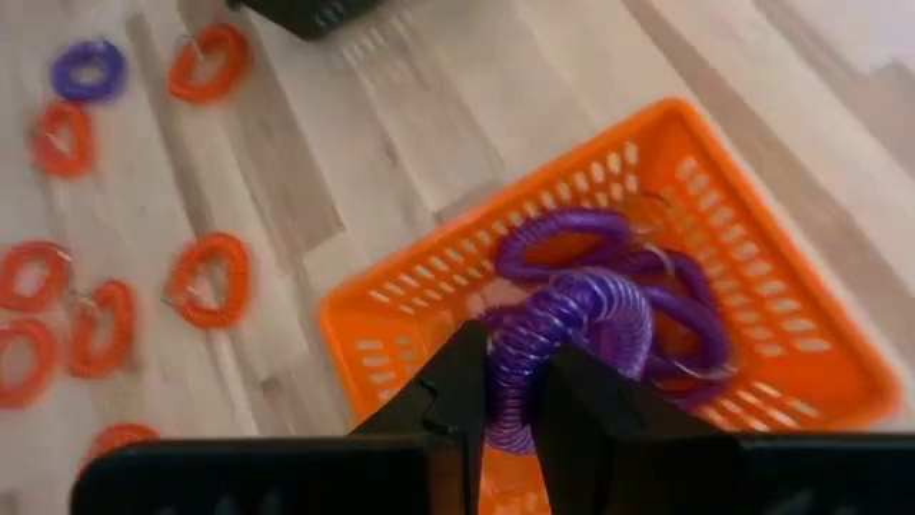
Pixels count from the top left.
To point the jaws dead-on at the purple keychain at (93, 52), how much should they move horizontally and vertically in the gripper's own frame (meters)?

left by 0.276, up by 0.078

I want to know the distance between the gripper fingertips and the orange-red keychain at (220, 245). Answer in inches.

8.4

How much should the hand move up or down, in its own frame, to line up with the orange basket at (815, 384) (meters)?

down by 0.034

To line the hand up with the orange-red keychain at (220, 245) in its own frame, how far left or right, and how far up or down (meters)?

left by 0.149, down by 0.029

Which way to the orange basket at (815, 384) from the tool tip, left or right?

right

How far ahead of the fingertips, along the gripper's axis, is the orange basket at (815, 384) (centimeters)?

2.9

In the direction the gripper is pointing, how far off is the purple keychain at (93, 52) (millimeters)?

259

